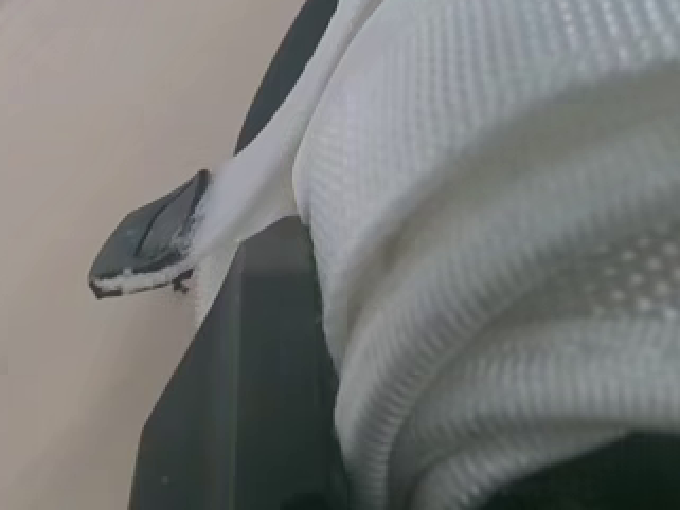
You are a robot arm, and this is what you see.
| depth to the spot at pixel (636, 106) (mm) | 57 |
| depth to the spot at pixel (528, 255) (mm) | 58 |
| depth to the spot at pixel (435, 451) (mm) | 62 |
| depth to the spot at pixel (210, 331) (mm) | 65 |
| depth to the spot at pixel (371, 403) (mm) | 62 |
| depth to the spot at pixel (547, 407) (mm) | 57 |
